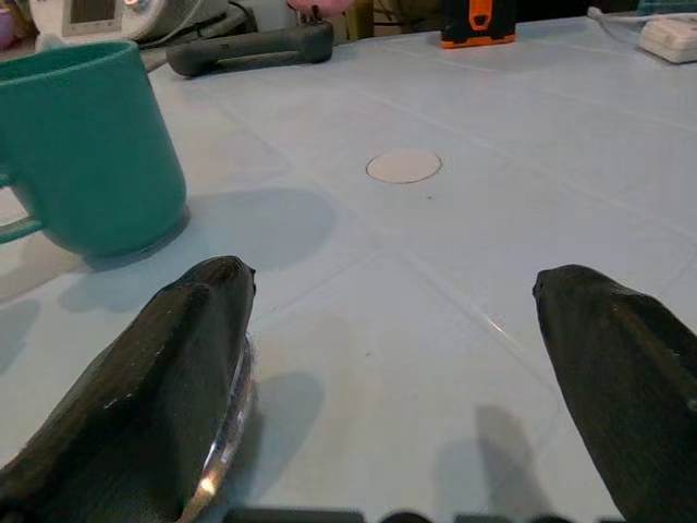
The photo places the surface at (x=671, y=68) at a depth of fifteen inches.
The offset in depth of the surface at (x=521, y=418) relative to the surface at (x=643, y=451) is three inches.
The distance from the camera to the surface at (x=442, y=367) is six inches.
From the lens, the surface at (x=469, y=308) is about seven inches away.
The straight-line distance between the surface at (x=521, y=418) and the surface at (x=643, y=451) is three inches.
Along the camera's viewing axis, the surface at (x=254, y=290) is four inches out.
